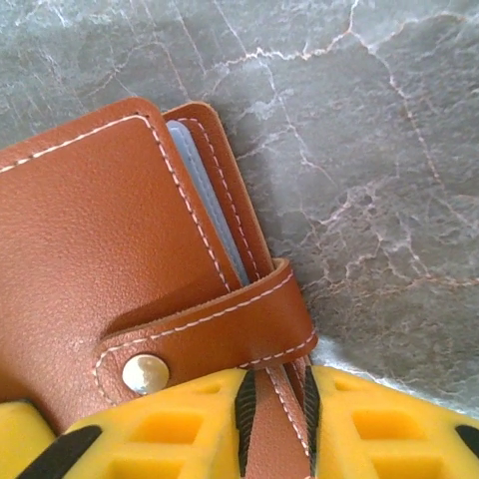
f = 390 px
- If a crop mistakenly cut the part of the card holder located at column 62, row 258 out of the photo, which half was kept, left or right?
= right
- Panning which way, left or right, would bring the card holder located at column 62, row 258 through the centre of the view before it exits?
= left
